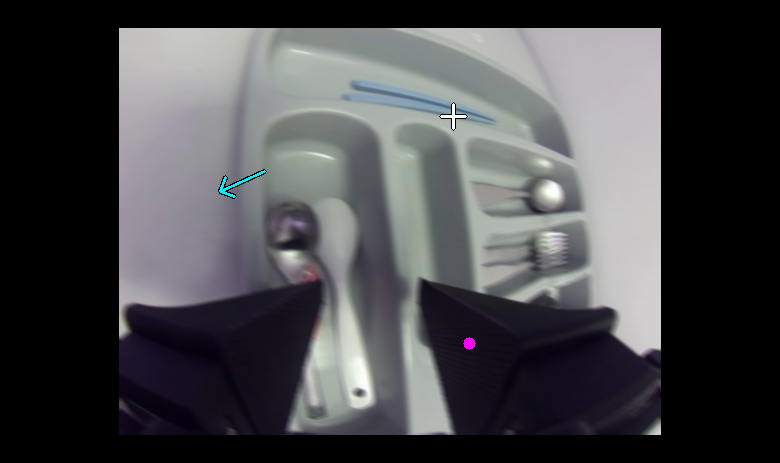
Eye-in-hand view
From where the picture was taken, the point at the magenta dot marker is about 7.4 cm away.
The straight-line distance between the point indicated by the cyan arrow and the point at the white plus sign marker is 19.9 cm.
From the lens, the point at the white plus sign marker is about 21.9 cm away.
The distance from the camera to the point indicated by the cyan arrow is 11.6 cm.
